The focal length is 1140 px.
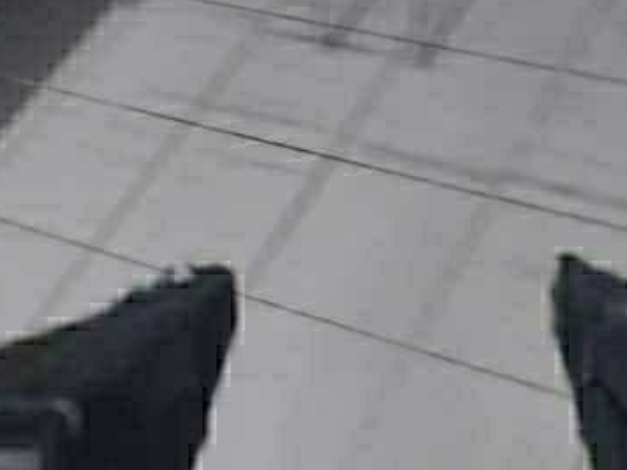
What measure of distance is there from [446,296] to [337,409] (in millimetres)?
219

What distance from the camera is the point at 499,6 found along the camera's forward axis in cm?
191.2

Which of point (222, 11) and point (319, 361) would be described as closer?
point (319, 361)

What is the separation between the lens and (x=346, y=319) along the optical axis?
159.5 centimetres

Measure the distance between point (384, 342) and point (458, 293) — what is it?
12.5 cm

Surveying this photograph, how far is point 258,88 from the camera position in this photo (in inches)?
75.63

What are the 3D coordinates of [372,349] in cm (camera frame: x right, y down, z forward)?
(8.0, 15.6, 155.3)

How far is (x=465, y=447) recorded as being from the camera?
143.0 cm

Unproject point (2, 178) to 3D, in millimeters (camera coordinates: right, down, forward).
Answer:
(-511, -94, 1944)

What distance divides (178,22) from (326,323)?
0.746 m

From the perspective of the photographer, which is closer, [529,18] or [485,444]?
[485,444]

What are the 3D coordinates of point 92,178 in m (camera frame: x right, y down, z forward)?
(-0.356, -0.092, 1.890)

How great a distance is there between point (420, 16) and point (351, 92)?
0.167 meters

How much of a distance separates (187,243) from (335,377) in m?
0.353

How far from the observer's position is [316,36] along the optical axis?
1968 millimetres

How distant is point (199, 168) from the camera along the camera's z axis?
184.3 centimetres

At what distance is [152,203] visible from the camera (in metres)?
1.821

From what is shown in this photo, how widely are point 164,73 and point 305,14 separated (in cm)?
26.5

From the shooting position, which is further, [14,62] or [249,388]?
[14,62]

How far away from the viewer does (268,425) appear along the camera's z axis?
1524mm

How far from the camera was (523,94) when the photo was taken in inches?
69.81
